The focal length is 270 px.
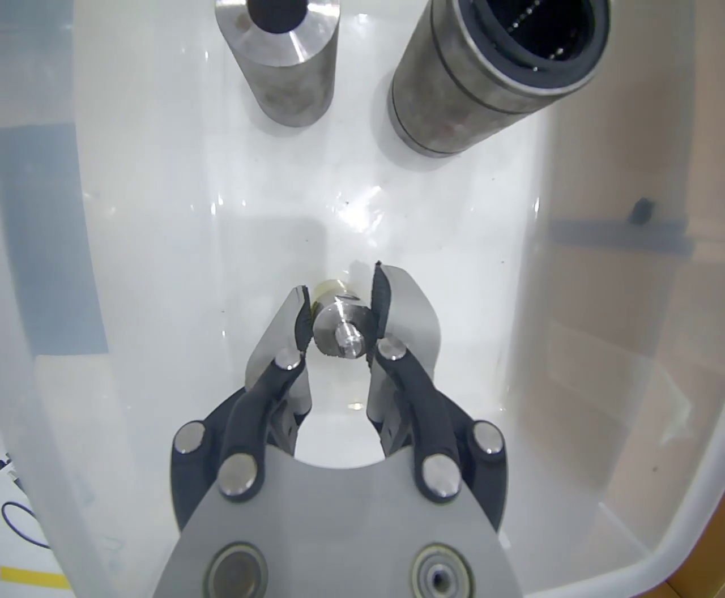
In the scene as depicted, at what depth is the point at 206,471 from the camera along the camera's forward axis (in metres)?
0.063

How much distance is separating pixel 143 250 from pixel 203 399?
8.9cm

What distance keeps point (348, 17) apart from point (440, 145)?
0.076 m

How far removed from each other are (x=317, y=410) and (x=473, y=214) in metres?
0.145

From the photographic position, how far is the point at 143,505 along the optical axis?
172mm

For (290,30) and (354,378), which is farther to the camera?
(354,378)

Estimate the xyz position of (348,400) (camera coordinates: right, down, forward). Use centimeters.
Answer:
(-0.2, 6.8, 16.3)

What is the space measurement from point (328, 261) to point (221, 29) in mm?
96

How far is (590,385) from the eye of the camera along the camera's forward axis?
0.380ft

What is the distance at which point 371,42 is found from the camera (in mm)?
122

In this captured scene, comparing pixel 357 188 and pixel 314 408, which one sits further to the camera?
pixel 314 408

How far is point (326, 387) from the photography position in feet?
0.527

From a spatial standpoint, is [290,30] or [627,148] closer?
[290,30]

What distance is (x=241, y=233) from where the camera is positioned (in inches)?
5.39

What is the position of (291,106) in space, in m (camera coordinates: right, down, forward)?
(-0.024, -0.073, 0.107)

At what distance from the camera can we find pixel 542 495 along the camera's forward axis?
0.475 ft

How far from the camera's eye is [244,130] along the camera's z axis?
0.416ft
